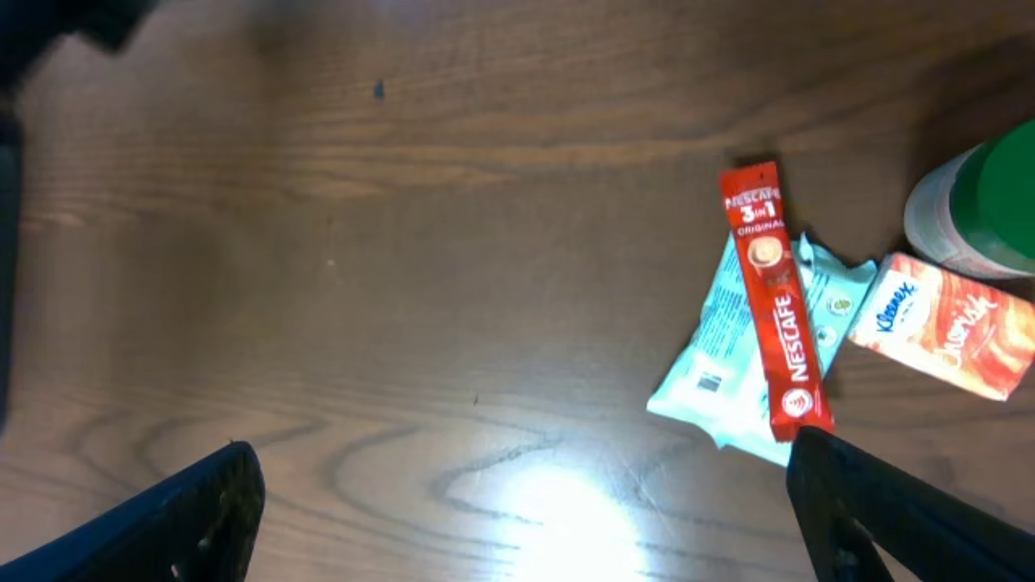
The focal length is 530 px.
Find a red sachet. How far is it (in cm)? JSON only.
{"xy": [752, 201], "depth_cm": 29.5}
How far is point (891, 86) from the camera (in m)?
0.303
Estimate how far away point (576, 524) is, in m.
0.351
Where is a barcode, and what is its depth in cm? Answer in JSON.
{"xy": [709, 382], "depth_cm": 30.7}
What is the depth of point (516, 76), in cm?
37.7
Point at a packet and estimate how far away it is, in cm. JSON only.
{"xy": [940, 322], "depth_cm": 26.8}
